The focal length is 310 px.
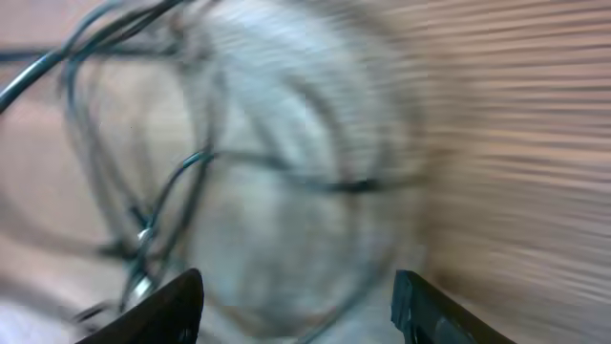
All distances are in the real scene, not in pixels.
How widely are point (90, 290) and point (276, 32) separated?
24.6 centimetres

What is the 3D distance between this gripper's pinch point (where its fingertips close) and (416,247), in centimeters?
4.2

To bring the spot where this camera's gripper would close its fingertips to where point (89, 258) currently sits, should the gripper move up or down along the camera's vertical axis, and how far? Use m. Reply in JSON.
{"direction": "down", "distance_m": 0.034}

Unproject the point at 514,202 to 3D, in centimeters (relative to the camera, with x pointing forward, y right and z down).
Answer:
(9.0, 6.2, 0.9)

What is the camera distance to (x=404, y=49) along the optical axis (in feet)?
0.340

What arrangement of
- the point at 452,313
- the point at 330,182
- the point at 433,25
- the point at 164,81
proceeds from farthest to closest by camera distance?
the point at 164,81
the point at 330,182
the point at 433,25
the point at 452,313

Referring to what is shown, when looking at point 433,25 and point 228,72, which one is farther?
point 228,72

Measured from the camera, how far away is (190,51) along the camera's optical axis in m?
0.162

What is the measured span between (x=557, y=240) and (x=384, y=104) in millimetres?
64

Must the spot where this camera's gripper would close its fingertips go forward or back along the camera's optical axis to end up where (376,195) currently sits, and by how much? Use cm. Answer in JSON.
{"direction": "forward", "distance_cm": 1.7}

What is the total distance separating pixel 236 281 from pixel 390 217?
86mm

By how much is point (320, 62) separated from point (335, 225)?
0.064 meters

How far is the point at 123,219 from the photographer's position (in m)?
0.208

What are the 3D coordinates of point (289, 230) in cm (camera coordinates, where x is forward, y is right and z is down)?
(13.4, -0.5, 2.6)

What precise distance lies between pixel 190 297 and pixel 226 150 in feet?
0.267

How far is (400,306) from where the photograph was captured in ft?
0.308

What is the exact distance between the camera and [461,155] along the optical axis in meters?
0.096

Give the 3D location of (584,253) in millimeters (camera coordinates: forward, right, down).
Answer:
(82, 75, 22)

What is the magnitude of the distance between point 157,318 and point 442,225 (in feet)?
0.280

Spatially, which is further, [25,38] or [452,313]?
[25,38]

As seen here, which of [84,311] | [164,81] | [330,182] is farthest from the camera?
[84,311]

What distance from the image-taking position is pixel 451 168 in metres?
0.098

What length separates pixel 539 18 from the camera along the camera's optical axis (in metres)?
0.084

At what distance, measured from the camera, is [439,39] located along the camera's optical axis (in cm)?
9.8

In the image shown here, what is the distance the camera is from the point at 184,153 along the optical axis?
0.554 feet

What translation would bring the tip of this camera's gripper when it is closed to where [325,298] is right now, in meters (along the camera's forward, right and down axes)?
(0.032, 0.009, 0.017)

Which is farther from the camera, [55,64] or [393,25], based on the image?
[55,64]
